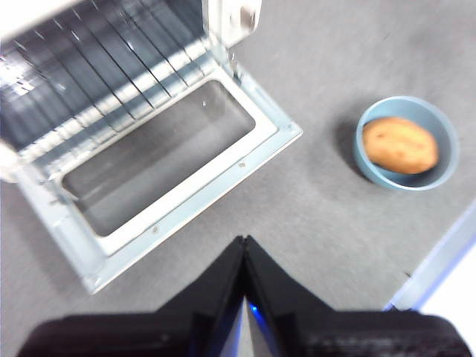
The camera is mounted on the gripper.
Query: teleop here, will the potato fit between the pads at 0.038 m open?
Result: No.
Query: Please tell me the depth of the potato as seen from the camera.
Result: Around 0.403 m.
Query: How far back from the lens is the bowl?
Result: The bowl sits about 0.428 m away.
